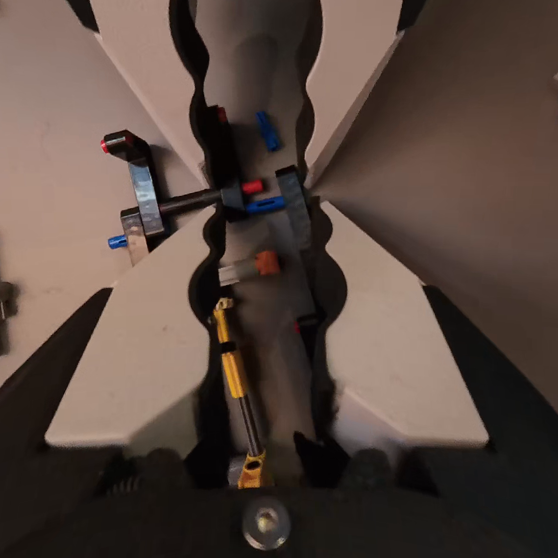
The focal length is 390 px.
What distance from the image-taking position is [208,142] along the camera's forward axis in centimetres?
12.2

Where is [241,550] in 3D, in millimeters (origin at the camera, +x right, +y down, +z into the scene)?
(-5, 31, 50)

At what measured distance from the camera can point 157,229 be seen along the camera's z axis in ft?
0.49

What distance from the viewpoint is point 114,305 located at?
0.09m

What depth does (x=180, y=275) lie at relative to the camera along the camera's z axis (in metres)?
0.10

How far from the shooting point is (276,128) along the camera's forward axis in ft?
0.49

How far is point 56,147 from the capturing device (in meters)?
0.16

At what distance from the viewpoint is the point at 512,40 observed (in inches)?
5.53

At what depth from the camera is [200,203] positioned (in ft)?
0.49

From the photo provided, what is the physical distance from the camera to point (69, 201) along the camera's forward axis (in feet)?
0.52
